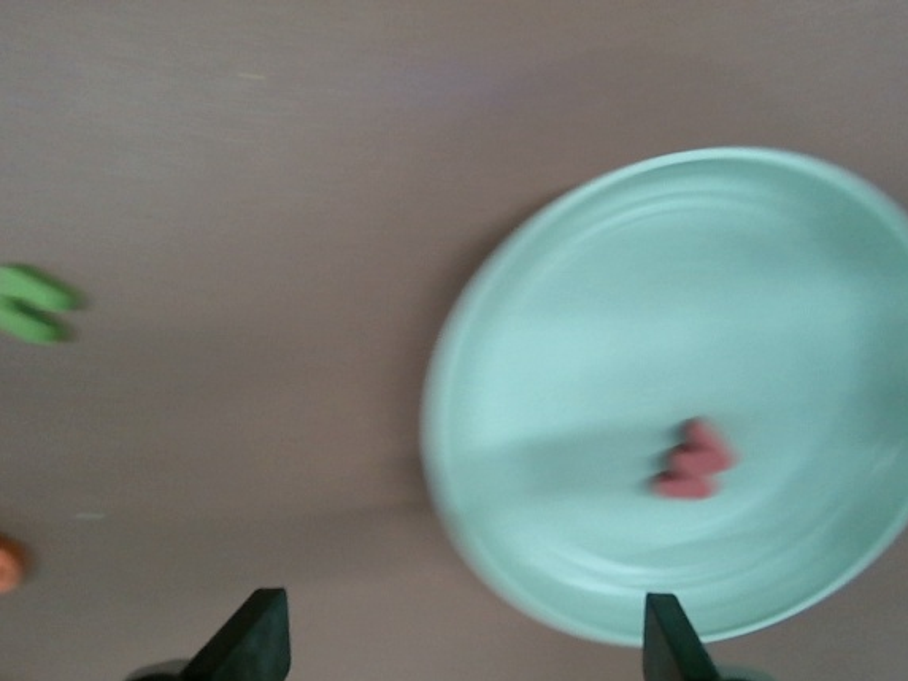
- How far are the fingers' ends from the green plate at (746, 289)? Round it. Tell me briefly.
- Estimated at 0.15 m.
